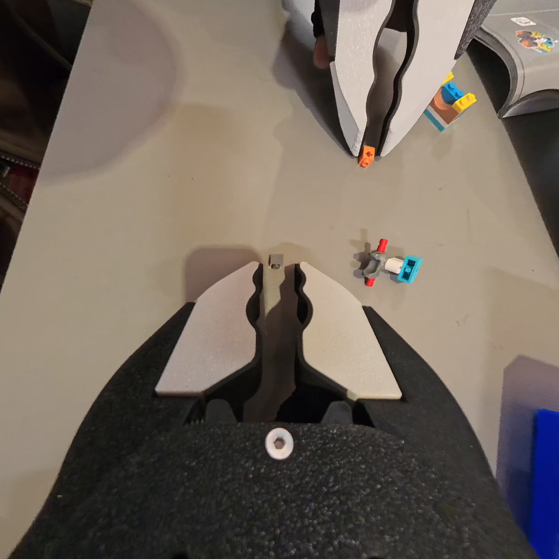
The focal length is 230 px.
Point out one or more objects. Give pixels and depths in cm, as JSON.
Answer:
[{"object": "open instruction booklet", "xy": [529, 45], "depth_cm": 18.3}, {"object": "small grey brick", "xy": [276, 261], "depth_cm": 14.7}]

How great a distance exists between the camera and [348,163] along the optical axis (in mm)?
172

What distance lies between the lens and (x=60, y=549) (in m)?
0.04

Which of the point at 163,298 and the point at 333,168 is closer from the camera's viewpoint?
the point at 163,298

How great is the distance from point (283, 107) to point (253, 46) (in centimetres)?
5.9

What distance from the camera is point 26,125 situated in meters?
0.17

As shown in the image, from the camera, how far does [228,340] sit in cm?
7.8

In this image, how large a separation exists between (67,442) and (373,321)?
16.3 centimetres

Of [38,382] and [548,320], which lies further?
[548,320]

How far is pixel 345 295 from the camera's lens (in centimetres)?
10.1

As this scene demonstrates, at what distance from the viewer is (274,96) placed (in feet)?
0.58

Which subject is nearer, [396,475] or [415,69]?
[396,475]

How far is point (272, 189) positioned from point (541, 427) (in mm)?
224

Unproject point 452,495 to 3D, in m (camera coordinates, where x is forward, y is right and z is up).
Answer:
(0.044, 0.032, -0.040)

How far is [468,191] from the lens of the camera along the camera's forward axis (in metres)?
0.18

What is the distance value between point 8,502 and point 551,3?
0.53 m

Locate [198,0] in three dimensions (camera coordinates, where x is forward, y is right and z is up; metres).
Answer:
(0.185, -0.064, 0.221)

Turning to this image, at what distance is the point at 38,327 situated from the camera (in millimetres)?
130
